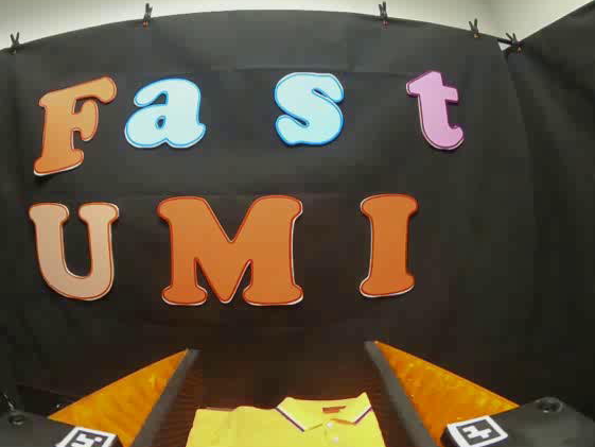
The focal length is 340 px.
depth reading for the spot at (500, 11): 1265 mm.
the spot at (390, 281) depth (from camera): 892 mm.
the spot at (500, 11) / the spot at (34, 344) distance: 2730 mm.
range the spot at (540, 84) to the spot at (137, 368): 1741 mm.
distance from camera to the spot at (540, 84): 926 mm.
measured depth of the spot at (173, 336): 827 mm.
